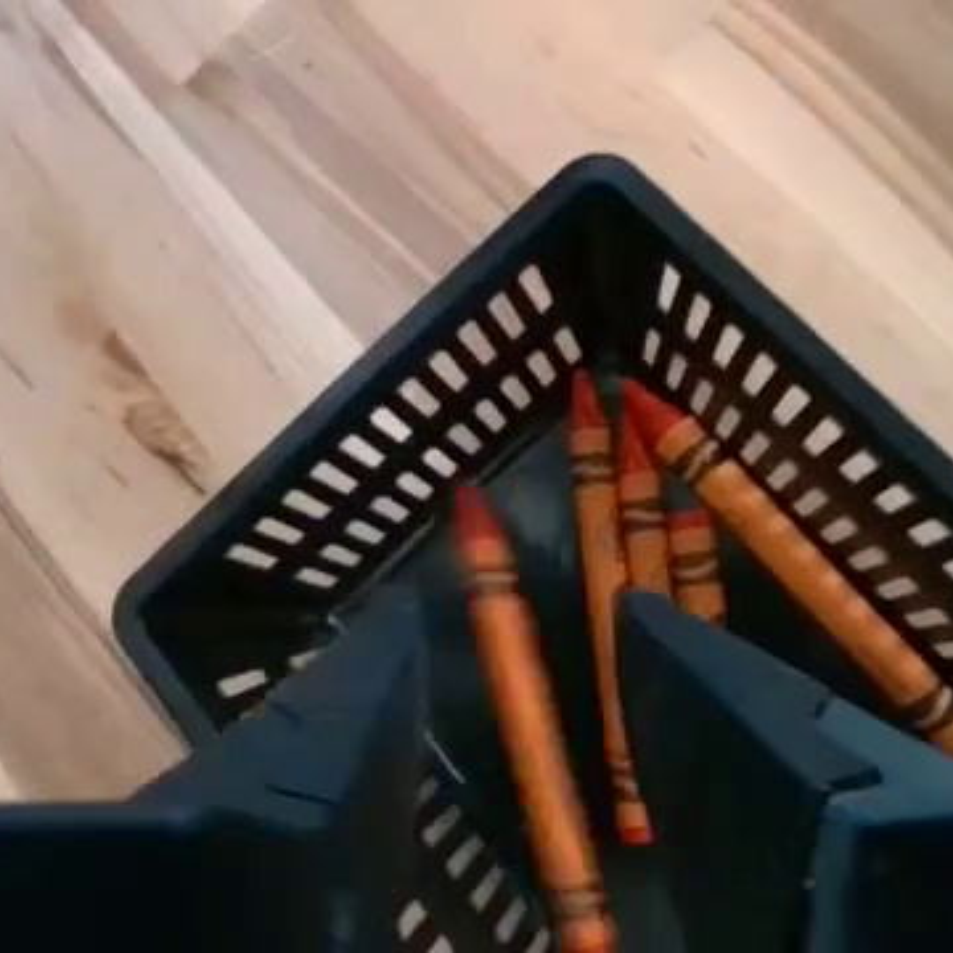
### What's the lateral misalignment of the orange-red crayon at column 930, row 705 relative to the jaws in cm? Number only. Count left as positive.
-7.4

### Tell me whether the orange-red crayon at column 930, row 705 is above or below the gripper axis in the wrist view, and how far. I need it in cm. Number only. Count up as positive.
-3.5

### How far forward must the end effector still travel before its fingertips draw level with the orange-red crayon at column 930, row 705 in cm? Number only.
3.2

